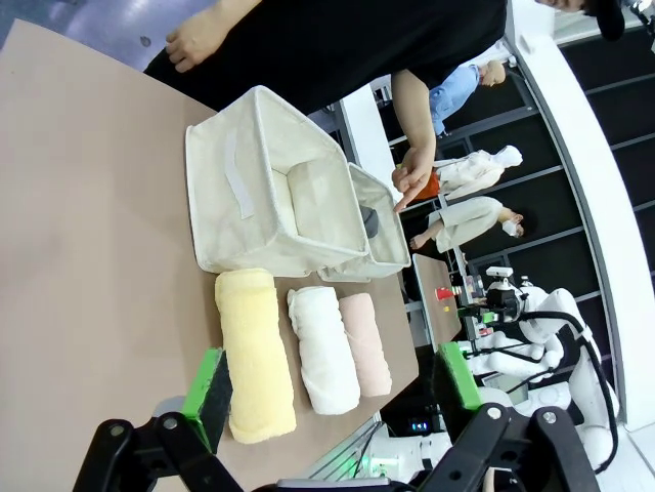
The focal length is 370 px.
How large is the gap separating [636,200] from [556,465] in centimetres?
478.3

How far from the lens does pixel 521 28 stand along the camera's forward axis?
3.493 meters

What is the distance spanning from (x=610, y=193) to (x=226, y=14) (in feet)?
14.636

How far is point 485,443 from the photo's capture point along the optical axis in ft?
0.265

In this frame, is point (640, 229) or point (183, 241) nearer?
point (183, 241)

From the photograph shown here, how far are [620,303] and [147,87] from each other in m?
4.491

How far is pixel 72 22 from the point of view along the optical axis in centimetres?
111.1

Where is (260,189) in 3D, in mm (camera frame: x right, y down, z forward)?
(-77, -73, 424)

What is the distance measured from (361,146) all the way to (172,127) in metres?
0.989

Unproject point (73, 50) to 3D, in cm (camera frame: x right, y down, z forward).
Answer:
(-31.1, -24.6, 33.1)

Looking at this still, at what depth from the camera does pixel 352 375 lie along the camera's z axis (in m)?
0.571

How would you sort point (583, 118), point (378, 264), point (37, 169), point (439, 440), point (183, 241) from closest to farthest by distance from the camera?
point (37, 169) < point (183, 241) < point (378, 264) < point (439, 440) < point (583, 118)

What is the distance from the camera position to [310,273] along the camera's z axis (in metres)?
0.694

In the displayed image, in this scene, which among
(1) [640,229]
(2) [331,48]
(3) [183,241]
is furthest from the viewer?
(1) [640,229]

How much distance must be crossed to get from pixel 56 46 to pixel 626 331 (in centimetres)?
469.7

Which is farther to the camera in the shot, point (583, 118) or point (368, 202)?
point (583, 118)

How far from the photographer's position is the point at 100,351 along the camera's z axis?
0.300 metres

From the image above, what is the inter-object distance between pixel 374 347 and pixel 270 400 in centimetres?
36.5

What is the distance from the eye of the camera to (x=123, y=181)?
1.241 ft

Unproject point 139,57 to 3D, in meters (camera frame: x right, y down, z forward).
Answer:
(-0.913, -0.945, 1.478)

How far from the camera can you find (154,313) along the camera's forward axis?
372 millimetres

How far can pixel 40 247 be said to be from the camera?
10.59 inches

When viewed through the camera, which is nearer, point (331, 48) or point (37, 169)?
point (37, 169)
